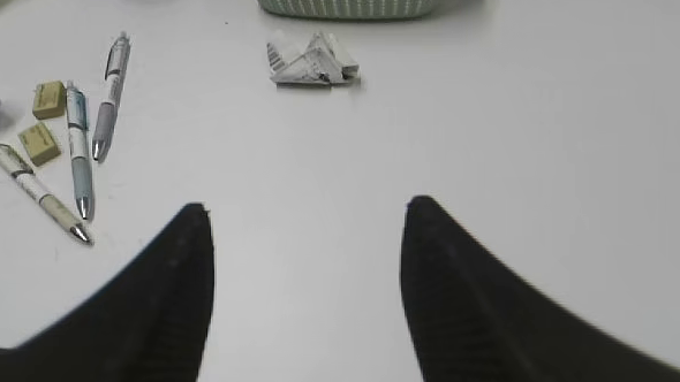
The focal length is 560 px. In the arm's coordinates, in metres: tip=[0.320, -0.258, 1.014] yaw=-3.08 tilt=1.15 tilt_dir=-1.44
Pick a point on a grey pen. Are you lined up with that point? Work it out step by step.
Grey pen: at (118, 60)
Where the gripper would land if lowered vertically: below the image
Gap right in the image ≈ -0.196 m
Gap up in the image ≈ 0.318 m
Image right, in the arm's axes = (cos(yaw), sin(yaw)) = (cos(-3.08), sin(-3.08)) = (-0.998, -0.062)
Image up, in the arm's axes = (-sin(yaw), cos(yaw)) = (0.062, -0.998)
Move = gap right × image right + gap up × image up = -0.196 × (-0.998, -0.062) + 0.318 × (0.062, -0.998) = (0.215, -0.305) m
Goal = tip + move = (0.320, -0.258) + (0.215, -0.305) = (0.535, -0.563) m
Distance to move = √(0.215² + (-0.305)²) = 0.373 m
Lined up (within 0.02 m)? 0.373 ≥ 0.02, so no
